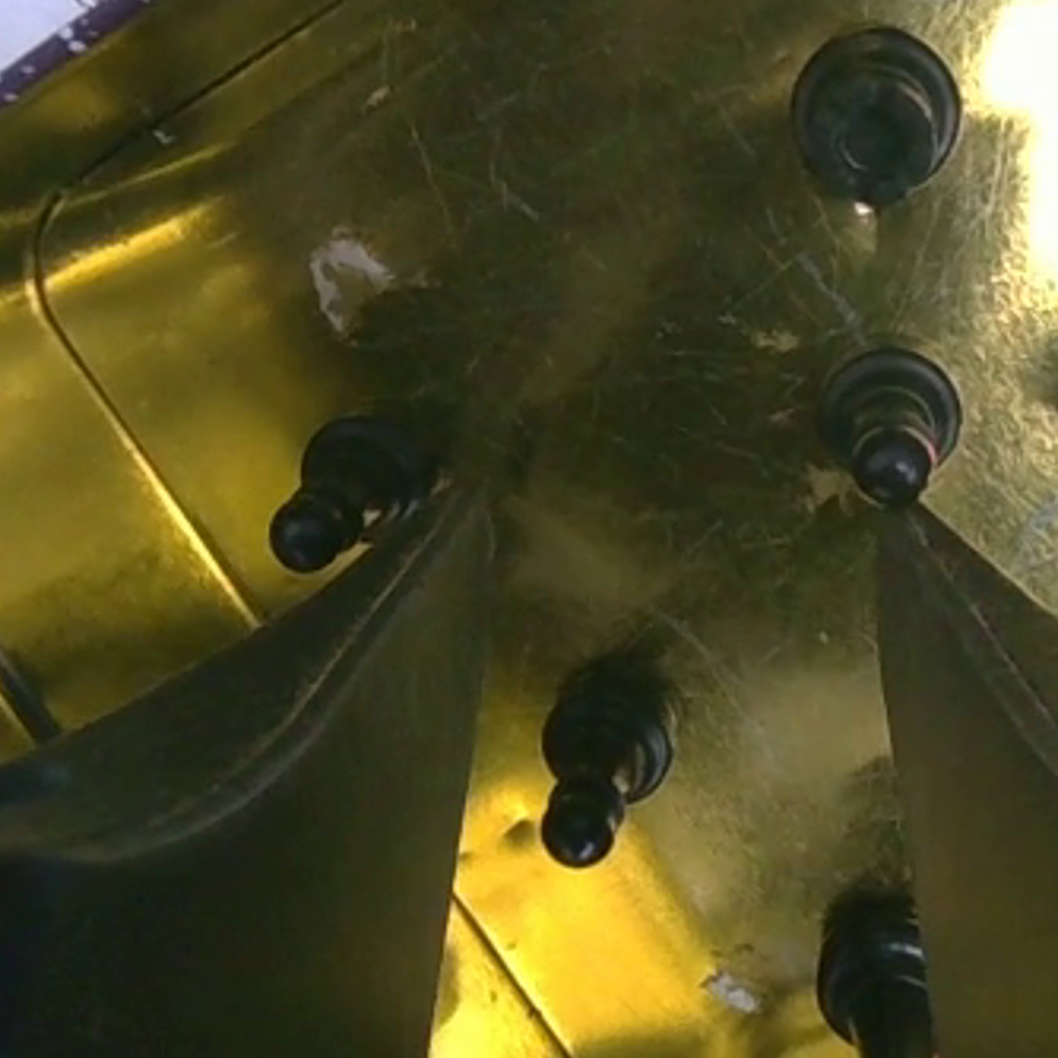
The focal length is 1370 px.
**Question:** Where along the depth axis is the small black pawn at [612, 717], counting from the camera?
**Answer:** Approximately 16 cm

